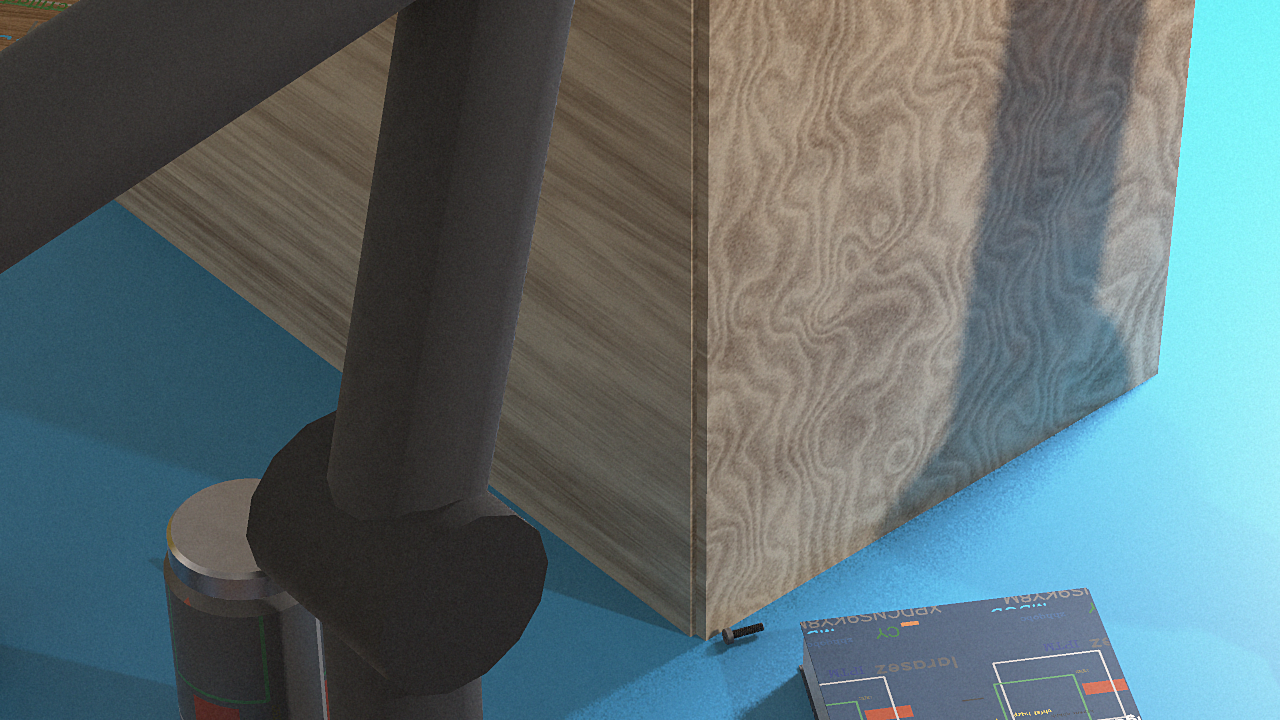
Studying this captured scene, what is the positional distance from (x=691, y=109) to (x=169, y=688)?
0.372m

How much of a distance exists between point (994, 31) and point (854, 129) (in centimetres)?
8.5

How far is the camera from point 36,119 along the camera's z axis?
3.950 feet

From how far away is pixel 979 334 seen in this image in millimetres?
1691

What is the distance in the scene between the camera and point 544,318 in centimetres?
164.4

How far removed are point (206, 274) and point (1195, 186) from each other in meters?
0.525

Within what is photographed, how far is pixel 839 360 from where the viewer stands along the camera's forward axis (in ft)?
5.333

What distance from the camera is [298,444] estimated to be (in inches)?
55.48

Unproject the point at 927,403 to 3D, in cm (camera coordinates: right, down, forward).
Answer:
(13.3, 2.0, 168.8)

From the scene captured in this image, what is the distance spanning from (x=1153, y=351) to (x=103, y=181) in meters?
0.726

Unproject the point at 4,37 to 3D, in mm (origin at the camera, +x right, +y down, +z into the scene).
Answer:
(-637, -323, 3656)

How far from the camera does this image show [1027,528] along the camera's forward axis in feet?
5.642

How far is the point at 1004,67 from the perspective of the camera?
1605mm

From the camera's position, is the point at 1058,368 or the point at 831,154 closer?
the point at 831,154

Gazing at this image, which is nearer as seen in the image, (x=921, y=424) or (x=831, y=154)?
(x=831, y=154)

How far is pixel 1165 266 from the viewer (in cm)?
177.1

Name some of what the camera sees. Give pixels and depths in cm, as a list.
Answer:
- jar (236, 619): 149.5 cm

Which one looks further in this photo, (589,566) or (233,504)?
(589,566)
